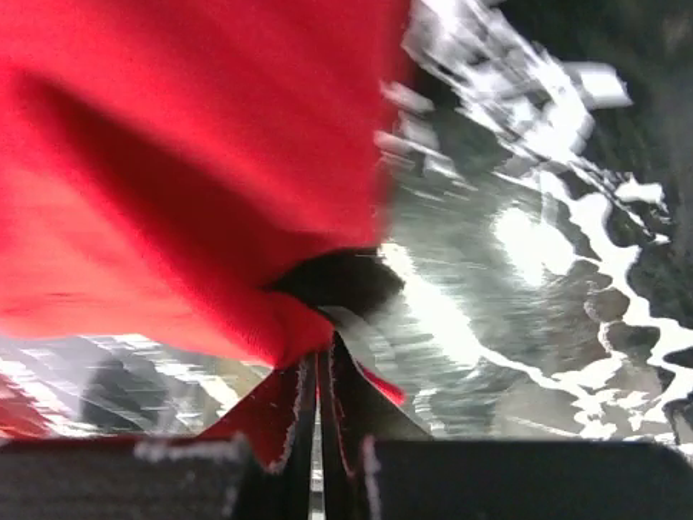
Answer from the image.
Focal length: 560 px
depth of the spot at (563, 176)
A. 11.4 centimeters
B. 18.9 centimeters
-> A
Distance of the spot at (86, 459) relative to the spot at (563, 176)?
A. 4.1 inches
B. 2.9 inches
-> A
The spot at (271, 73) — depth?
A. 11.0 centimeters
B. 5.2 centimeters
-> A
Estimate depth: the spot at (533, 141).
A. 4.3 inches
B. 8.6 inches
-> A
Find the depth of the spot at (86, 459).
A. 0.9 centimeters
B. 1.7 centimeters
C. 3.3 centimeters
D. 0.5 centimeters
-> C
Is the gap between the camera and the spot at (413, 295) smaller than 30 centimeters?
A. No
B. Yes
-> B
